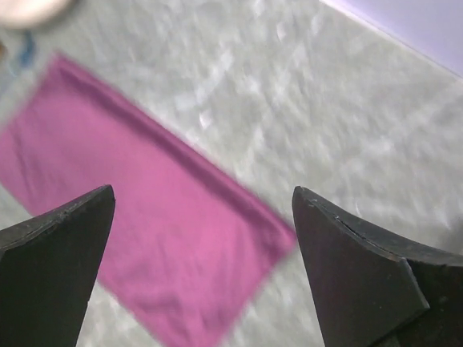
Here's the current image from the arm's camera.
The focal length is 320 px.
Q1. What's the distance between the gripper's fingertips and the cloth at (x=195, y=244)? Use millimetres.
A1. 327 mm.

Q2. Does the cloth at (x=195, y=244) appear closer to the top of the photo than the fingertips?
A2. No.

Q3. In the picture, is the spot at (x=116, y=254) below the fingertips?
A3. Yes.

